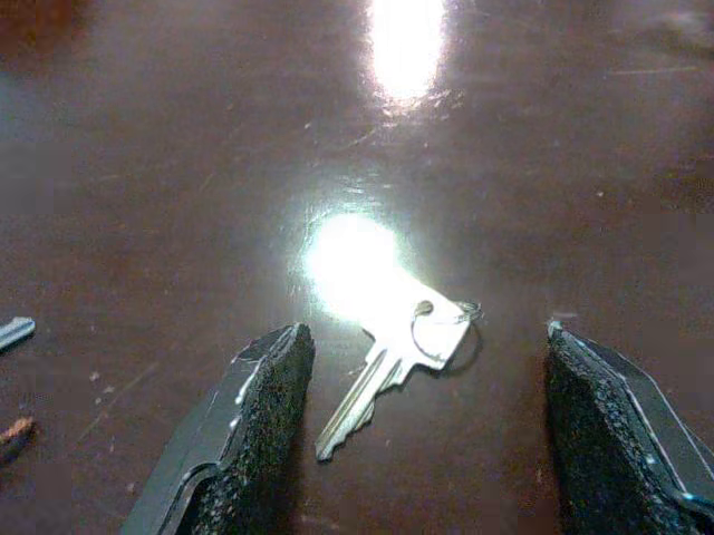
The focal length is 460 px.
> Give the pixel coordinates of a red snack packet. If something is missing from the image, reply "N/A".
N/A
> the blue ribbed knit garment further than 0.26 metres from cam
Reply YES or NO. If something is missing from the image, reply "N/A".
N/A
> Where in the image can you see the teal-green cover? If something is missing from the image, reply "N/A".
N/A
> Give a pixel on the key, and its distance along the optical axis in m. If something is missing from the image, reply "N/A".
394,361, 0.112 metres
